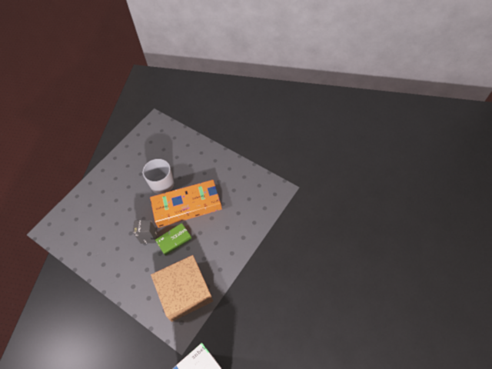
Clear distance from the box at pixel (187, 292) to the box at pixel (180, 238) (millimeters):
44 mm
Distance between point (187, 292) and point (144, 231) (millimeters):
155 mm
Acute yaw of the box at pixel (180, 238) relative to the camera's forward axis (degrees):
59°
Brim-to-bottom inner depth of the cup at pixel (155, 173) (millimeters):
59 mm
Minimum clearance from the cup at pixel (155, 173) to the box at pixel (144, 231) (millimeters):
90 mm
